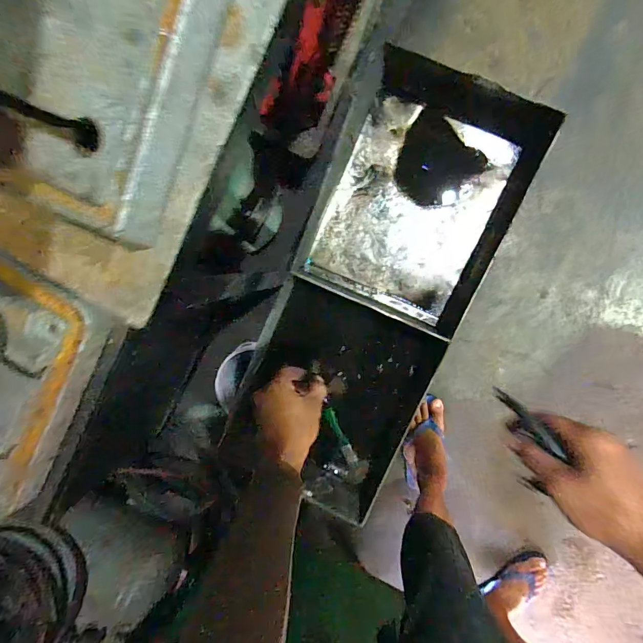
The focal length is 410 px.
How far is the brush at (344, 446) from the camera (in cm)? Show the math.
Opposite edges: (329, 406), (358, 484)
Real span across the view ~ 14.9 cm
Span in pixels = sqrt((358 - 329)**2 + (484 - 406)**2) = 83 px
Distance = focal length * real span / span in pixels = 410 * 14.9 / 83 = 73.6 cm
